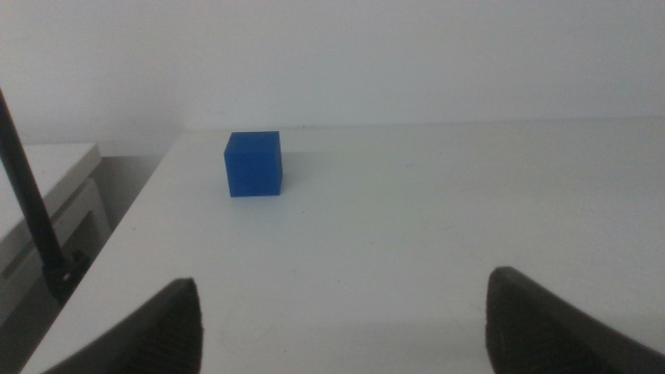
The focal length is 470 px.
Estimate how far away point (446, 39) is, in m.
0.597
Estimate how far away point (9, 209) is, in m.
0.485
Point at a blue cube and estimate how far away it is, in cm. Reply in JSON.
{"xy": [254, 163], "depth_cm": 47.2}
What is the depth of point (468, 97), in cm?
63.3
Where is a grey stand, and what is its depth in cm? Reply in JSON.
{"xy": [42, 218], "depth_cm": 45.5}
